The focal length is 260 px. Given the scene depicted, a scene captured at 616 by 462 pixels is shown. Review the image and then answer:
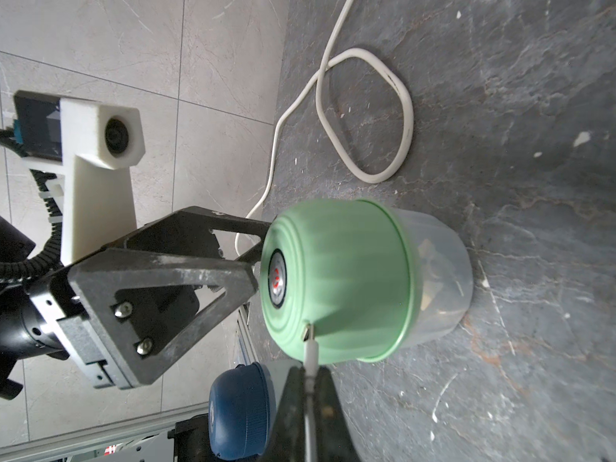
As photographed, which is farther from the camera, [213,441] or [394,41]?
[213,441]

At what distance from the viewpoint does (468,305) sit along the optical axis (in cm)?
15.2

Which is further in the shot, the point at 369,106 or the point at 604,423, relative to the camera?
the point at 369,106

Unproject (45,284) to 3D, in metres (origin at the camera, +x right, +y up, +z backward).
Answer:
(-0.125, -0.024, -0.126)

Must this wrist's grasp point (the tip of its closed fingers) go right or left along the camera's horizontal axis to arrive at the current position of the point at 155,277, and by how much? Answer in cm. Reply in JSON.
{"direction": "left", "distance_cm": 7.8}

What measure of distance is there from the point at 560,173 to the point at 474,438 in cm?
14.3

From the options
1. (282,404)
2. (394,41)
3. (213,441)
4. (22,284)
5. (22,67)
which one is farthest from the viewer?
(22,67)

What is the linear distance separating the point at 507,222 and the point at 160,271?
0.599 ft

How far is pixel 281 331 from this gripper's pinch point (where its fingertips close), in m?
0.033

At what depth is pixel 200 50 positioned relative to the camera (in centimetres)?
51.4

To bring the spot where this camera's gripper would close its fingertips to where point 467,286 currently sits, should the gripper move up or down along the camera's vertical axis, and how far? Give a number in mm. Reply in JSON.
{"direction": "up", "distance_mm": 21}

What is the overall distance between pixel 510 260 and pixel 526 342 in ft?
0.127

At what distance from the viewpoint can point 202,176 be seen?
22.75 inches

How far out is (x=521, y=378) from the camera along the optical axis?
12.9cm

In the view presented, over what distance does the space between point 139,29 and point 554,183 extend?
2.058ft

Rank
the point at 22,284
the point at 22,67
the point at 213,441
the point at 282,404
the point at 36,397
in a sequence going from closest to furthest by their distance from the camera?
the point at 282,404 < the point at 22,284 < the point at 213,441 < the point at 22,67 < the point at 36,397

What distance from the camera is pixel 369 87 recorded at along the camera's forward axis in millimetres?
250

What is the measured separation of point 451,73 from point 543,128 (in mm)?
72

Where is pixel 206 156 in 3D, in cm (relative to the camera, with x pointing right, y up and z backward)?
(-22.0, 15.1, -57.0)

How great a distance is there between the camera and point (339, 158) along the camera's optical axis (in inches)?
11.64

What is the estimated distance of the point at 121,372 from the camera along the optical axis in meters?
0.133

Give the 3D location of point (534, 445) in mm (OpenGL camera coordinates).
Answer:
(111, -97, -123)

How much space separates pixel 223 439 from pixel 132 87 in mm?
554

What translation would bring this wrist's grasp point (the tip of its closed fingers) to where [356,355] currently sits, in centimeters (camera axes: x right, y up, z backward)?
(2.0, -0.3, -2.5)

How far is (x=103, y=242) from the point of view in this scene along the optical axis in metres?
0.149

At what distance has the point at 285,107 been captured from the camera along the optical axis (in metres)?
0.462

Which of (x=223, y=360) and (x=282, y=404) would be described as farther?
(x=223, y=360)
